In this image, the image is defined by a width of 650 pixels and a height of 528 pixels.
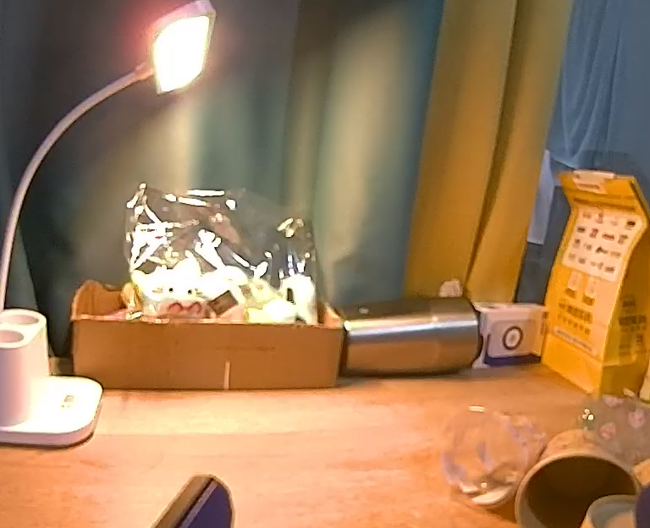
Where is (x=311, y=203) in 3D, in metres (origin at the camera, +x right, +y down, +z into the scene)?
(-0.017, -0.070, 0.598)

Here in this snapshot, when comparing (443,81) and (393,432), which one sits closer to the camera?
(393,432)

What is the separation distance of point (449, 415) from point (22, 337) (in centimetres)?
38.3

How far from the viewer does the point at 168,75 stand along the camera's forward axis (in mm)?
390

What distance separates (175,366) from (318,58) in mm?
363

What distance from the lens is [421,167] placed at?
21.86 inches

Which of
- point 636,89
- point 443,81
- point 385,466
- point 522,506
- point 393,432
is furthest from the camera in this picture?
point 636,89

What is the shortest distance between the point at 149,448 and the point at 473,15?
51.8 cm

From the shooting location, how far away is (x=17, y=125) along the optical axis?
1.434 ft

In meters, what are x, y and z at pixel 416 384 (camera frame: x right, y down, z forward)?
(0.098, 0.129, 0.541)

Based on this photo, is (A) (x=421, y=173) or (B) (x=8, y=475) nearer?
(B) (x=8, y=475)

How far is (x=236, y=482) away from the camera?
1.061 feet

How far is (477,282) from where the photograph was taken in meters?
0.636

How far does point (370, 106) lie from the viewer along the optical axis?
1.717ft

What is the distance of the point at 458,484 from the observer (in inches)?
13.08

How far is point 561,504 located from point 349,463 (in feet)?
0.513

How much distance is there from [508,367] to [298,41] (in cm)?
48.4

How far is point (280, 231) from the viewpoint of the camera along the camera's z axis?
1.950ft

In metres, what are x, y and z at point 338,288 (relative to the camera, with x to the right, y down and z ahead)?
(0.015, 0.028, 0.579)

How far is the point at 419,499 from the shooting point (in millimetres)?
320

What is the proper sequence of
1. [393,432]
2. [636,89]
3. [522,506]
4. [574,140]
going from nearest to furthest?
[522,506]
[393,432]
[636,89]
[574,140]

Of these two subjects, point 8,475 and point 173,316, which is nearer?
point 8,475

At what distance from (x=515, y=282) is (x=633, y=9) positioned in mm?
1359
